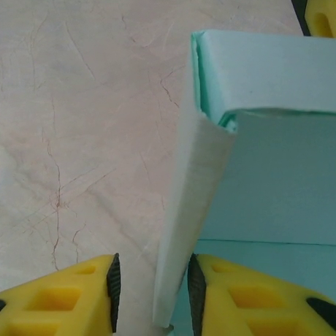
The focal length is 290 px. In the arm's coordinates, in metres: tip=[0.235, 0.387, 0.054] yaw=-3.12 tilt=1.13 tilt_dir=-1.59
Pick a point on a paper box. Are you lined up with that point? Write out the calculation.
Paper box: at (193, 182)
Where the gripper would land if lowered vertically: (154, 269)
Gap right in the image ~ 0.004 m
Gap up in the image ~ 0.003 m
Image right, in the arm's axes = (cos(yaw), sin(yaw)) = (cos(-3.12), sin(-3.12)) = (-1.000, -0.022)
Image up, in the arm's axes = (-sin(yaw), cos(yaw)) = (0.022, -1.000)
Move = gap right * image right + gap up * image up = 0.004 * (-1.000, -0.022) + 0.003 * (0.022, -1.000) = (-0.004, -0.003) m
Goal = tip + move = (0.235, 0.387) + (-0.004, -0.003) = (0.231, 0.384) m
Distance to move = sqrt((-0.004)**2 + (-0.003)**2) = 0.005 m
Lined up (within 0.02 m)? 0.005 < 0.02, so yes
